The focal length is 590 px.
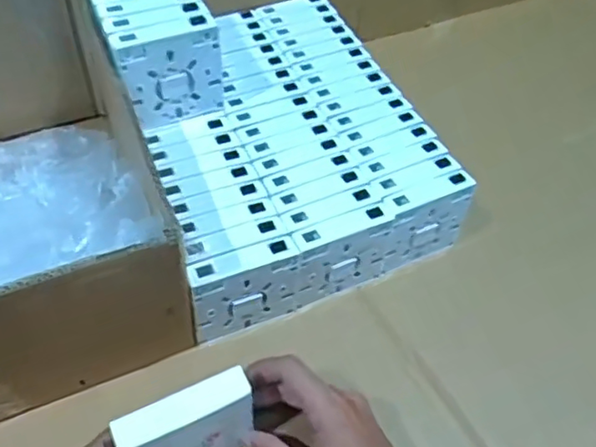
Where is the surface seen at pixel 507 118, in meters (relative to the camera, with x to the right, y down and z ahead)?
(0.357, -0.179, 1.007)

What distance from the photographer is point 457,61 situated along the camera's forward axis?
0.98 metres

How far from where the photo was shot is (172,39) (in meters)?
0.48

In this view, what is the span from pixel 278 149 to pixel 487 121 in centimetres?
62.4

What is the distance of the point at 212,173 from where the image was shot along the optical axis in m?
0.50

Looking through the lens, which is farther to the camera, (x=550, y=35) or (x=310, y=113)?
(x=550, y=35)

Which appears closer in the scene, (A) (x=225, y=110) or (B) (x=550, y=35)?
(A) (x=225, y=110)

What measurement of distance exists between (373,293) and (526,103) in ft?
1.92

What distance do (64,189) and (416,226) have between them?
1.012 feet

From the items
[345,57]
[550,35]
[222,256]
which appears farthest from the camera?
[550,35]

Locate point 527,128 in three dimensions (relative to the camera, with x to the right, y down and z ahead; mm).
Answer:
(385, -160, 991)

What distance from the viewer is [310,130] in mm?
542

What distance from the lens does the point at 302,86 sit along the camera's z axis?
0.58 m

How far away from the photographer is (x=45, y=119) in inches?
24.69

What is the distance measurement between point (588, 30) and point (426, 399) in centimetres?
62.7

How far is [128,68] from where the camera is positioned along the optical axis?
470mm

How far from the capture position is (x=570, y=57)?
0.87 metres

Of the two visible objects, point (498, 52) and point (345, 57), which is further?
point (498, 52)

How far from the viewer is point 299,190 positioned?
494mm

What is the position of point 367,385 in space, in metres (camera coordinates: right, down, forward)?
(0.056, 0.129, 0.472)

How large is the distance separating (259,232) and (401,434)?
0.19 metres

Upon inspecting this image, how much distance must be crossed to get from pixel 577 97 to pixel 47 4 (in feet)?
2.46

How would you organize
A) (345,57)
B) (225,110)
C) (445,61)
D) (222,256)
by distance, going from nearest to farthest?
(222,256) < (225,110) < (345,57) < (445,61)
